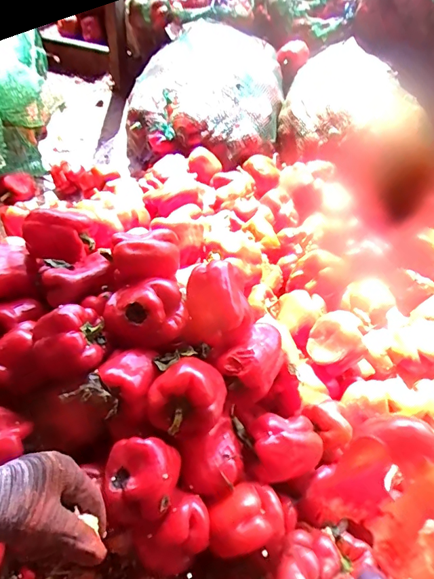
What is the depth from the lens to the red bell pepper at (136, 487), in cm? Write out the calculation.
Opposite edges: (139, 437), (139, 525)
True size parallel to the image plane: about 10.5 cm
Apparent size = 525 - 437 = 88 px
Focal length: about 440 px
Distance = focal length * true size / apparent size = 440 * 10.5 / 88 = 52.5 cm
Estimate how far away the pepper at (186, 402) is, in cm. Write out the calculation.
Opposite edges: (186, 357), (186, 438)
True size parallel to the image plane: about 10.4 cm
Apparent size = 438 - 357 = 81 px
Distance = focal length * true size / apparent size = 440 * 10.4 / 81 = 56.5 cm
